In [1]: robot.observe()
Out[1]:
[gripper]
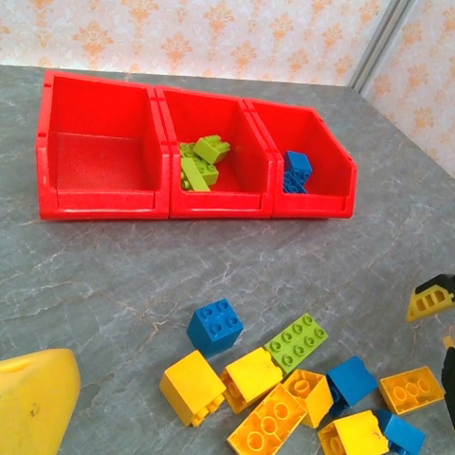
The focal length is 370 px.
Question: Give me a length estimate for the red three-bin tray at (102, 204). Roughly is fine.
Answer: I'd say 14 inches.

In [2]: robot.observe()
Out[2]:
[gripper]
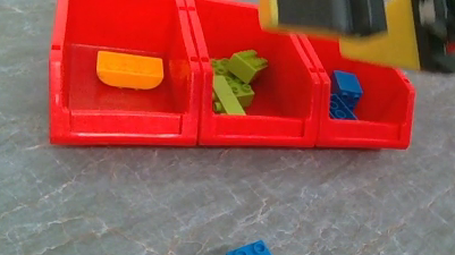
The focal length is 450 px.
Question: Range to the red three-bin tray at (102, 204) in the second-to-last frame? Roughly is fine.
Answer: Maybe 14 inches.

